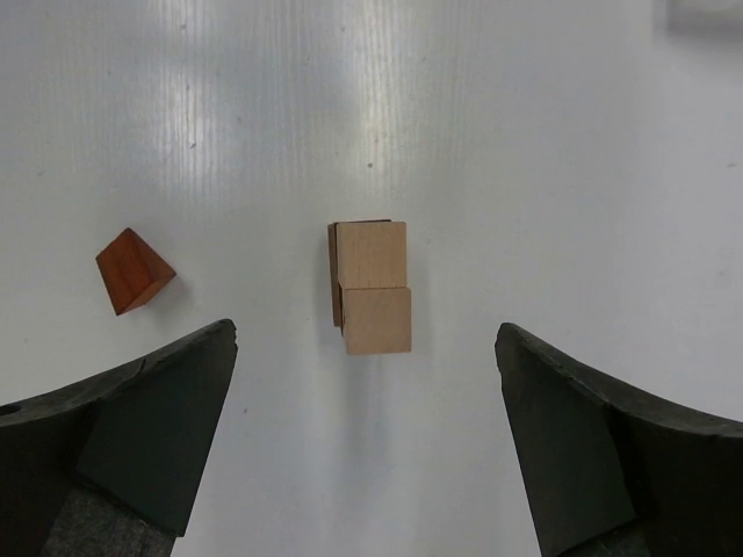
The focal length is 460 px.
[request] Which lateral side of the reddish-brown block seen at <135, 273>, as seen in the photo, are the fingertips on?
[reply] right
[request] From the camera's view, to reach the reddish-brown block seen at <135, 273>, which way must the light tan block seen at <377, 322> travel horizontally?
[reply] left
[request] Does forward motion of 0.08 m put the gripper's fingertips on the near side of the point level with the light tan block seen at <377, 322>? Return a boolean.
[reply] False
